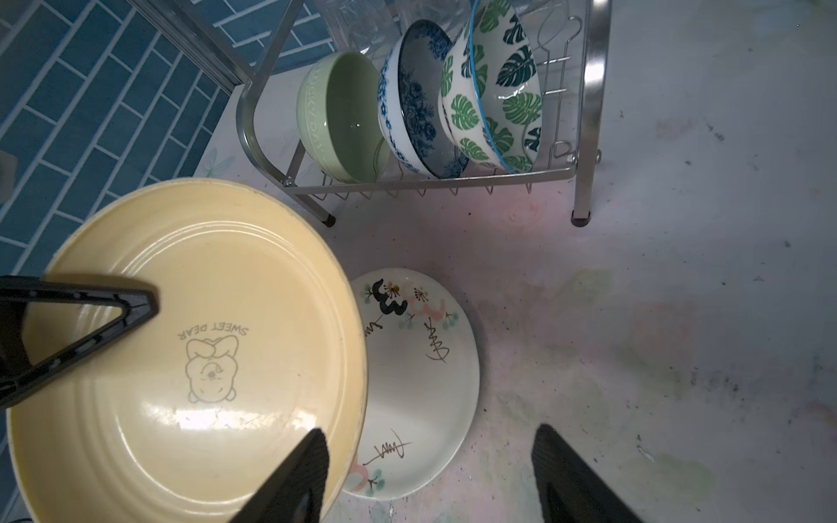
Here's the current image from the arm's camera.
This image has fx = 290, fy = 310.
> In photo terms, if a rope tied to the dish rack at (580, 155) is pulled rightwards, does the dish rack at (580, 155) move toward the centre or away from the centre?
away from the centre
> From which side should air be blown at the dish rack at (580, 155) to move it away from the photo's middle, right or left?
left
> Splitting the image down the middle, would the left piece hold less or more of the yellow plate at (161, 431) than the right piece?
more
